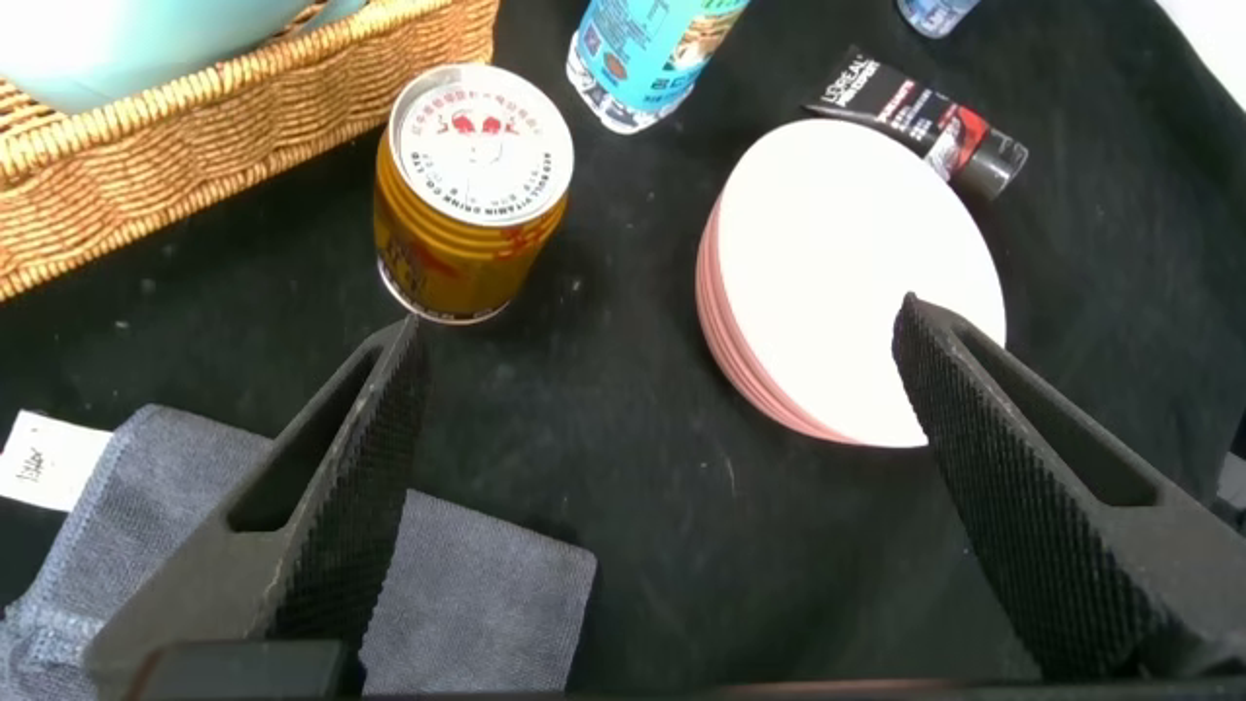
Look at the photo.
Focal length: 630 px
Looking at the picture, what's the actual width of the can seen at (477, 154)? 60mm.
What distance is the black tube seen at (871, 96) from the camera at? 378mm.
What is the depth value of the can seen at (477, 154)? 198mm.
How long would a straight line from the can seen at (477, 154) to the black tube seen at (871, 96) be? 283mm.
